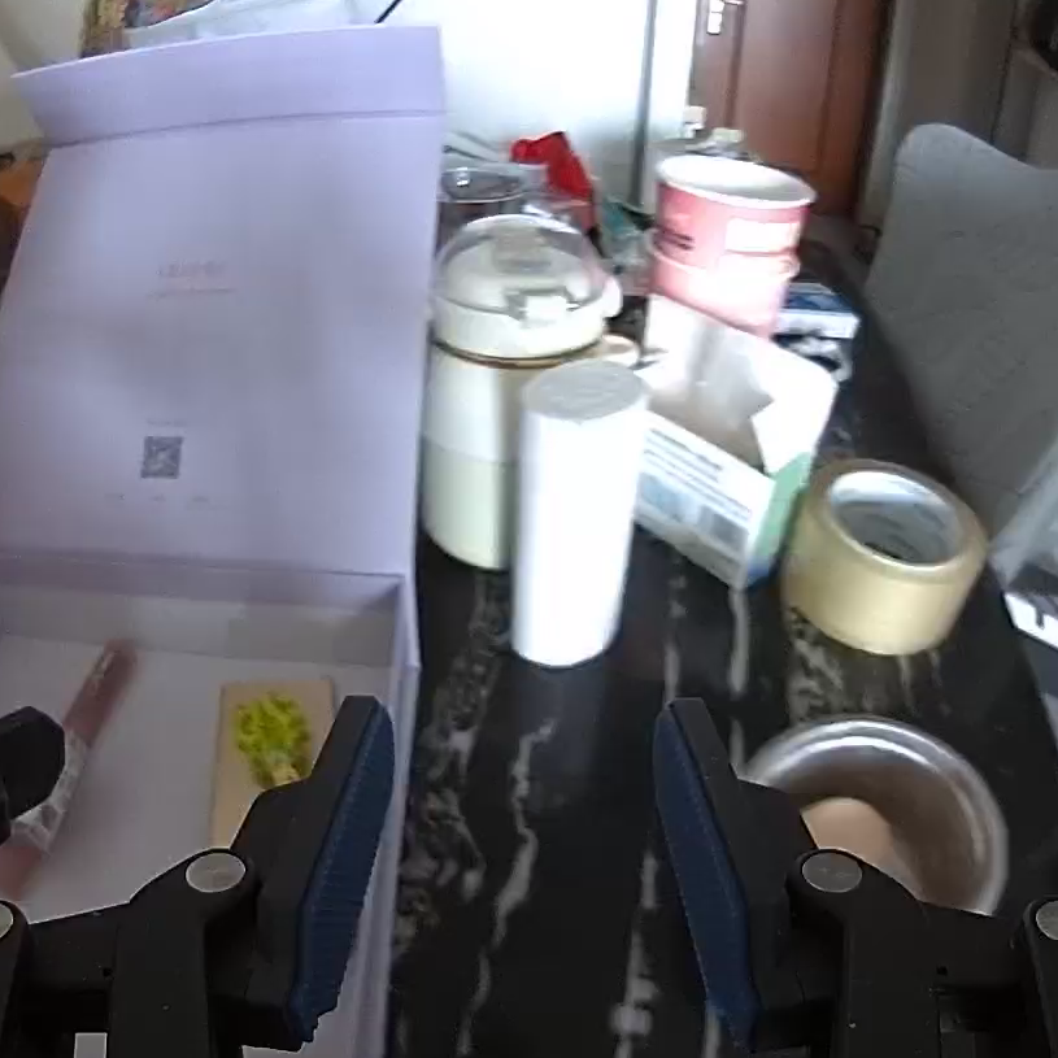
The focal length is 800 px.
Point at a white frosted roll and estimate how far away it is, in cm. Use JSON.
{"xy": [579, 414], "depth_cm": 28.3}
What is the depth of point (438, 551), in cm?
41.2
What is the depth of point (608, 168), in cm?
86.6
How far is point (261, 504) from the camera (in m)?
0.313
